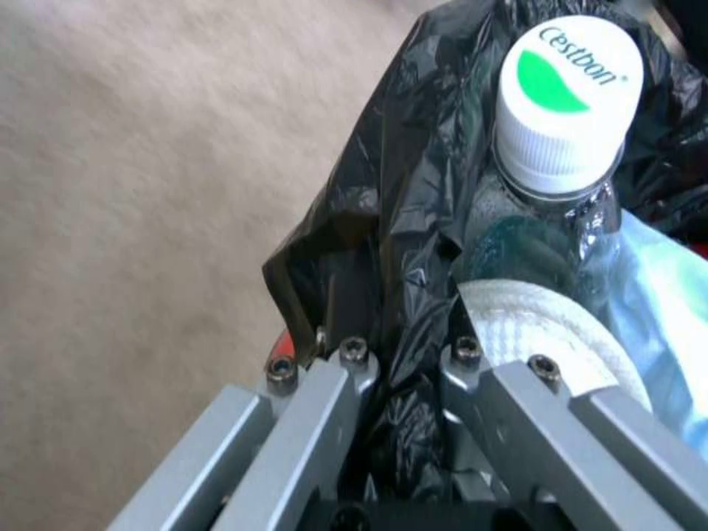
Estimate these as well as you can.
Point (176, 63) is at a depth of 680 millimeters.
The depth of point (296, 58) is 866 millimeters.
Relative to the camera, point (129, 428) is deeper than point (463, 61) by 329 millimeters.
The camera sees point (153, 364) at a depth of 468 millimeters.
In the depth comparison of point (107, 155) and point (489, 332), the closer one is point (489, 332).
